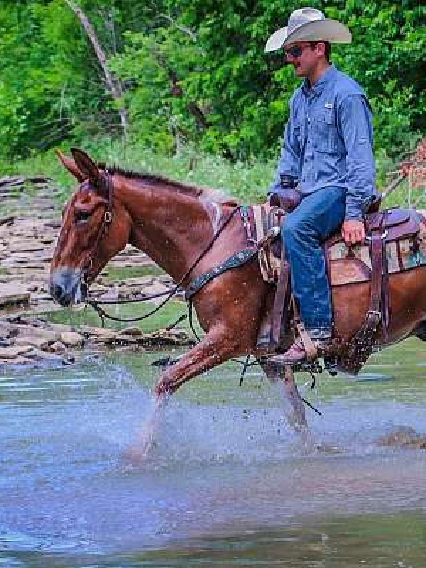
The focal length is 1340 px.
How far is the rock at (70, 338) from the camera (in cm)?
1360.2
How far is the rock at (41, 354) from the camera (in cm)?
1286.7
